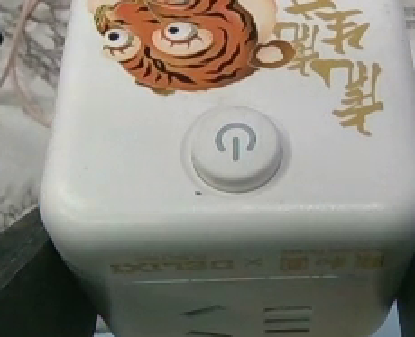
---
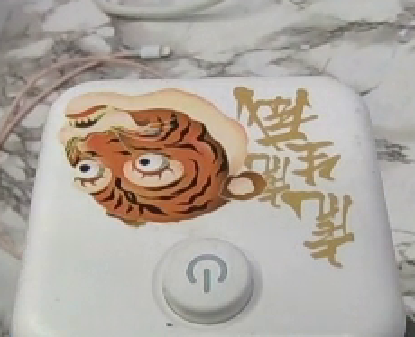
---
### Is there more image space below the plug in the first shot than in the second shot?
yes

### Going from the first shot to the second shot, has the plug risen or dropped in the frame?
dropped

